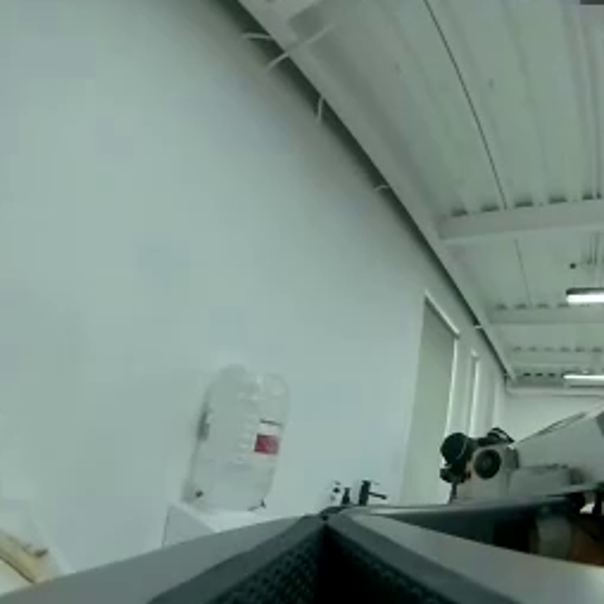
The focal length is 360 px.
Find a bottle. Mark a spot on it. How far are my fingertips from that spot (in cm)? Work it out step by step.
Where the fingertips would meet: pixel (347, 511), depth ≈ 11.0 cm
Bottle: pixel (236, 457), depth ≈ 103.6 cm
Ahead = object depth - fingertip depth = 103.6 - 11.0 = 92.6 cm
Right of the fingertips ≈ -26.6 cm
Down from the fingertips ≈ 28.0 cm
Distance = sqrt(ahead^2 + right^2 + down^2) = sqrt(92.6^2 + (-26.6)^2 + 28.0^2) = 100.3 cm
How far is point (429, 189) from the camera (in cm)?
239.1
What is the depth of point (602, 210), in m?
1.973
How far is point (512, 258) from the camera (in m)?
2.838
